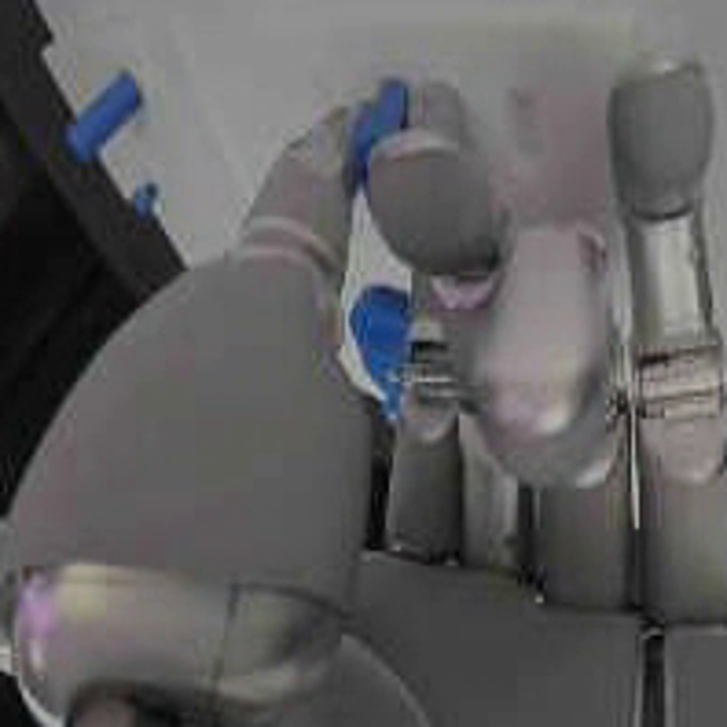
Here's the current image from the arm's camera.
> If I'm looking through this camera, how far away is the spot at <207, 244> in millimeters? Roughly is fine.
~283 mm
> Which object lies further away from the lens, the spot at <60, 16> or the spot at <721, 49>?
the spot at <60, 16>
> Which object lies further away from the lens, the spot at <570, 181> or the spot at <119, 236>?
the spot at <119, 236>
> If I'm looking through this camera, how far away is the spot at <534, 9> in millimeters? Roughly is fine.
~90 mm
